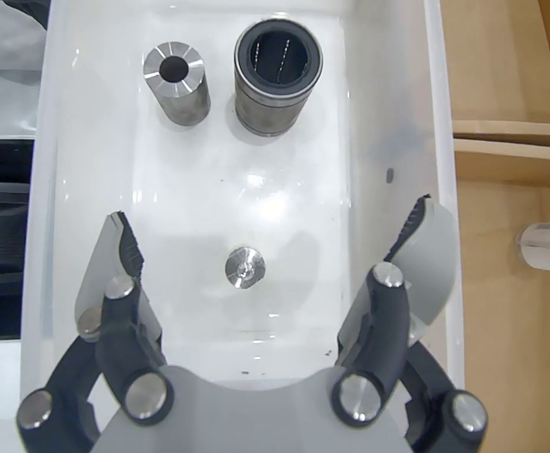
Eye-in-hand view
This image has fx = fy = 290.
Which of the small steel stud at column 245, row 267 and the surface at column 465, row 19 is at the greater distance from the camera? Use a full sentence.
Of the pair the small steel stud at column 245, row 267 and the surface at column 465, row 19, the one farther out is the surface at column 465, row 19.
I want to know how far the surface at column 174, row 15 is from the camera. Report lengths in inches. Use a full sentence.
The surface at column 174, row 15 is at a depth of 8.5 inches.
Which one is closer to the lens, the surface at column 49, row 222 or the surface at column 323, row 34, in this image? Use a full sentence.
Looking at the surface at column 49, row 222 and the surface at column 323, row 34, the camera sits closer to the surface at column 49, row 222.
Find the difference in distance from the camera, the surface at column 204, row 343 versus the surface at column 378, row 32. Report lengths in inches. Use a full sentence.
The surface at column 204, row 343 sits deeper in the scene than the surface at column 378, row 32, by 1.3 inches.
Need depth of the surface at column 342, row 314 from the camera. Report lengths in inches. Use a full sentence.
The camera is separated from the surface at column 342, row 314 by 9.2 inches.
